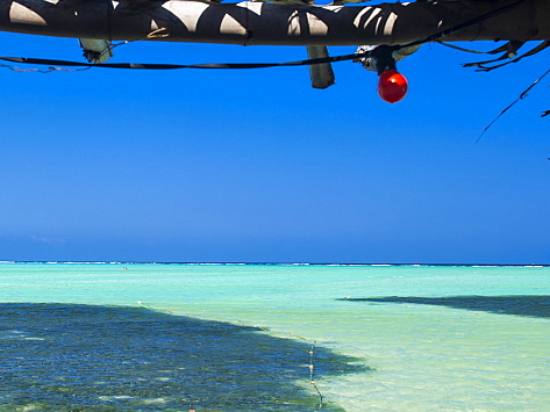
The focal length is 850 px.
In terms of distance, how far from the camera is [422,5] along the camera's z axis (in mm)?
2857

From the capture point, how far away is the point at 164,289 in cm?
3928

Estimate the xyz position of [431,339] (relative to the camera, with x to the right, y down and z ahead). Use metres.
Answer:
(2.95, 2.55, 16.29)

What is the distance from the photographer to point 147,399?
9.14 m

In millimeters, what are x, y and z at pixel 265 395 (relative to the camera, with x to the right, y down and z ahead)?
(-109, 2171, 9601)

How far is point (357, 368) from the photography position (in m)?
11.9

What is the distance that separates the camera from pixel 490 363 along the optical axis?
12.9m

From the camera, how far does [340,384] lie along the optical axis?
34.4ft

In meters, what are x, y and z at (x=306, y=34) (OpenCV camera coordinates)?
(0.10, -0.55, 2.80)

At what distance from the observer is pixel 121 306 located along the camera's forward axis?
2460cm

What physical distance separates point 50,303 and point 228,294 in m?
9.59

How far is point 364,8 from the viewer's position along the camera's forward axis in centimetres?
283

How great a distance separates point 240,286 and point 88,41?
137ft

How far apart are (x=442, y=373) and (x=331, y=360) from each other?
1.71 metres

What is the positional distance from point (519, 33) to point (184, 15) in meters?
1.07

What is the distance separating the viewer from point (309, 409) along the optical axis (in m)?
8.85
